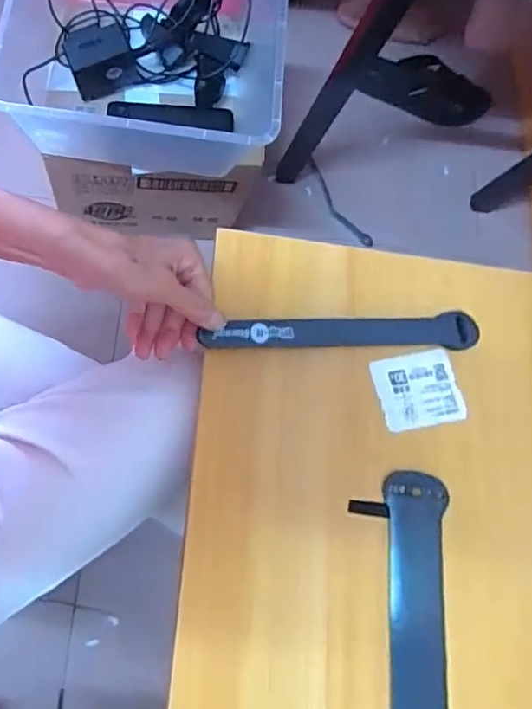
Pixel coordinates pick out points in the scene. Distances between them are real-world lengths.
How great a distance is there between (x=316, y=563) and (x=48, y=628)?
0.582 m

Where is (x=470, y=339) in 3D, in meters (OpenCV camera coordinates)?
(0.140, -0.020, 0.453)

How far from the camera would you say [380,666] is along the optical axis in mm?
416

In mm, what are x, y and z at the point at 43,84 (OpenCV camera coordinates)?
(-276, -341, 611)

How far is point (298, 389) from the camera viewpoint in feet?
1.424

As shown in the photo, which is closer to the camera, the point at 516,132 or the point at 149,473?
the point at 149,473

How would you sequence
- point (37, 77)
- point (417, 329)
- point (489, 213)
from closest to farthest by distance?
point (417, 329), point (37, 77), point (489, 213)

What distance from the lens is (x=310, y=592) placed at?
42.2 cm

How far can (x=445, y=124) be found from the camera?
1099 mm

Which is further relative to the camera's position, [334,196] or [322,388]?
[334,196]

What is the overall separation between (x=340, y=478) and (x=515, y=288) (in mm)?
200

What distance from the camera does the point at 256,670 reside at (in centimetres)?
41.0

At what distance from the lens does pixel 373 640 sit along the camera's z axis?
41.8 centimetres

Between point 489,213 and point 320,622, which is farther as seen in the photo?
point 489,213

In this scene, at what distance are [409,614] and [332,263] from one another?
234 millimetres

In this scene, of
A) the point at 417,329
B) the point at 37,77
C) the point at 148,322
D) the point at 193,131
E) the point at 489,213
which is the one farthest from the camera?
the point at 489,213

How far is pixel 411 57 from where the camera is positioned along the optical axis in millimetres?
1061

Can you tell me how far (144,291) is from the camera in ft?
1.192

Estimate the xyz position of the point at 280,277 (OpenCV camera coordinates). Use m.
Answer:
(0.008, -0.067, 0.463)

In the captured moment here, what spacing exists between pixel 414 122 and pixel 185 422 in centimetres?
91.0

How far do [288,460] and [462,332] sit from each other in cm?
15.6

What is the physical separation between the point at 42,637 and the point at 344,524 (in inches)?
23.95

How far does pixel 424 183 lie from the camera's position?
1.075m
